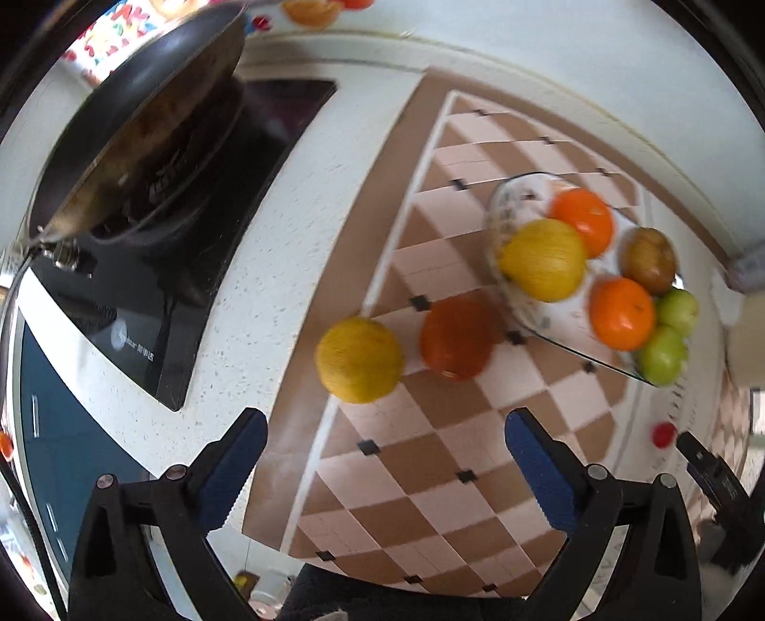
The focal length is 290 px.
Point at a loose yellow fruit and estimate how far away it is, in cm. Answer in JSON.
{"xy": [360, 359], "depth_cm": 18.0}
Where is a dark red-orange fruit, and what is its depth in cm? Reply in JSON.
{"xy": [457, 337], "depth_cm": 18.2}
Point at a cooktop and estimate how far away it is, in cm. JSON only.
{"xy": [144, 311], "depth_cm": 23.5}
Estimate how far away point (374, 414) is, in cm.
22.4
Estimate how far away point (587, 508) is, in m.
0.049
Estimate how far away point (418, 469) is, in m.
0.217
